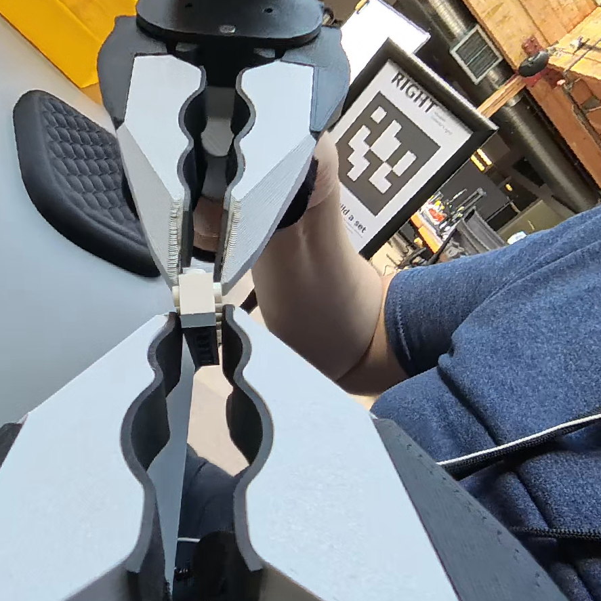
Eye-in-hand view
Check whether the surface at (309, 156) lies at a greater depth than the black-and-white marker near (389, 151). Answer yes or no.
no
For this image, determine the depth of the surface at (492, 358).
33.5 centimetres
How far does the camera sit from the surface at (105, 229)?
36.6 centimetres
